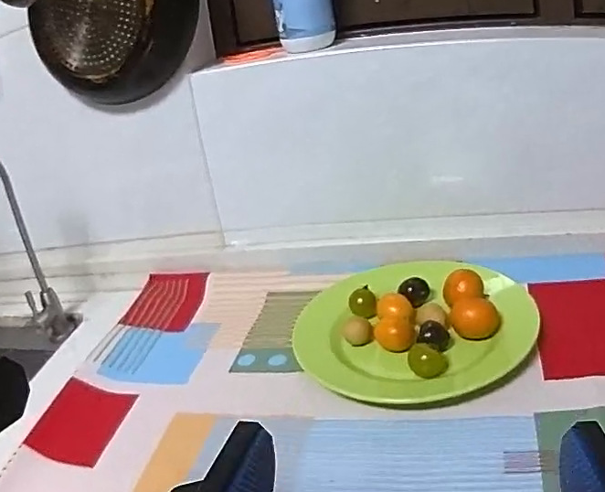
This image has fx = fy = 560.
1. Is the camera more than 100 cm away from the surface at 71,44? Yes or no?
no
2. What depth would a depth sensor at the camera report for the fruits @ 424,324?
around 46.3 cm
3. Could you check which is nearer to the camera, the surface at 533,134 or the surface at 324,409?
the surface at 324,409
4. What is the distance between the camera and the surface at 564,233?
around 53.5 cm
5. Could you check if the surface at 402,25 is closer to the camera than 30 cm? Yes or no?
no
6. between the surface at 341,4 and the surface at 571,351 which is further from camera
the surface at 341,4
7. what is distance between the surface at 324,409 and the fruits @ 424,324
around 11.2 cm
